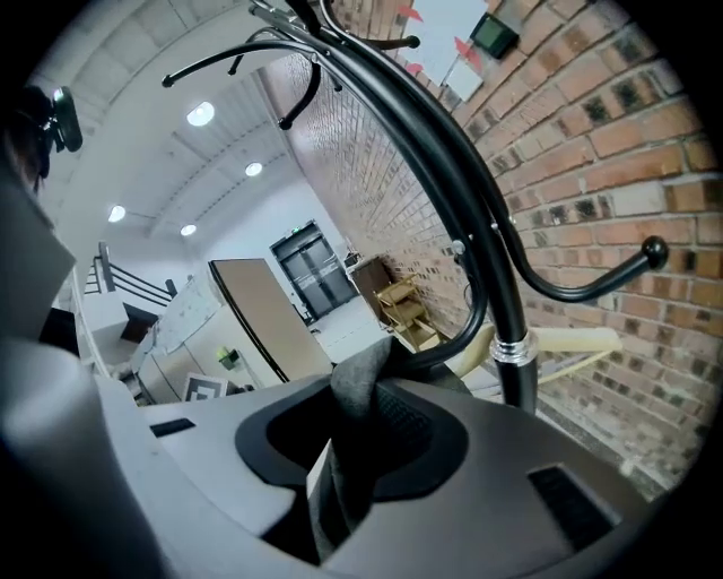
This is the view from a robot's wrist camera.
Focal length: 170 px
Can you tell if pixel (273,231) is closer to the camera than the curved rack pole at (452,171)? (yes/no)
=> No
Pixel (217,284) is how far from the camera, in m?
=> Looks like 1.13 m.
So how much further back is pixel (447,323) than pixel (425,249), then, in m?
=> Estimated 0.29 m.
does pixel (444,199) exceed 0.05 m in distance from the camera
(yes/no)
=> Yes
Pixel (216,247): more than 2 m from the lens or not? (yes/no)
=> Yes
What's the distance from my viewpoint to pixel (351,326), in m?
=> That's 3.41 m.
